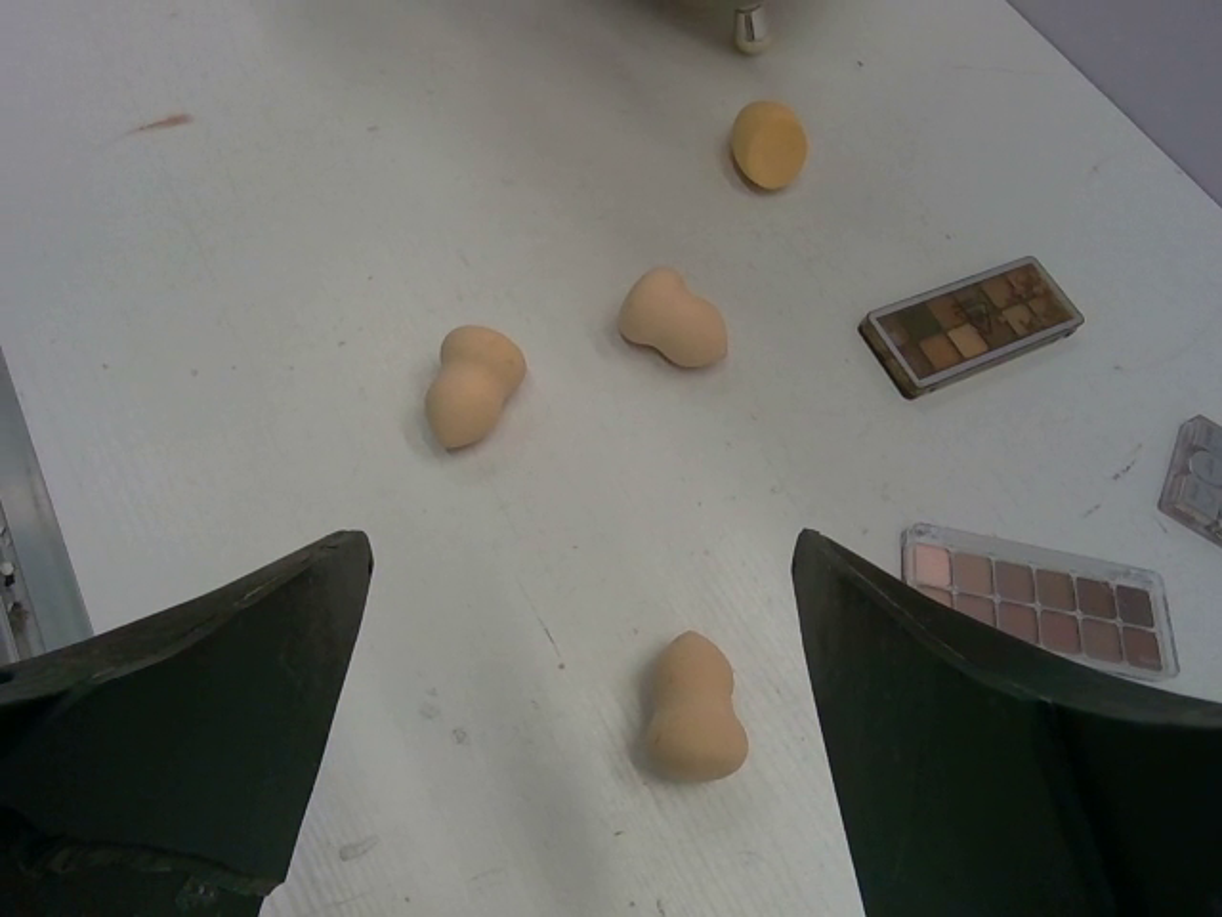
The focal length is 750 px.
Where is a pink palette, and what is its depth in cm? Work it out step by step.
Position in the image: (1096, 612)
Endpoints: (903, 574), (1169, 629)
Size in pixels = sqrt((1169 - 903)^2 + (629 - 574)^2) = 272 px
True size: about 13.4 cm
Depth = focal length * true size / size in pixels = 750 * 13.4 / 272 = 36.9 cm
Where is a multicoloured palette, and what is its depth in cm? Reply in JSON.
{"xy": [969, 325], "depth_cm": 41.5}
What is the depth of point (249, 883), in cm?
10.3
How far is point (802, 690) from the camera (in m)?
0.319
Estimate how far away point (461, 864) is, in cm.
27.2
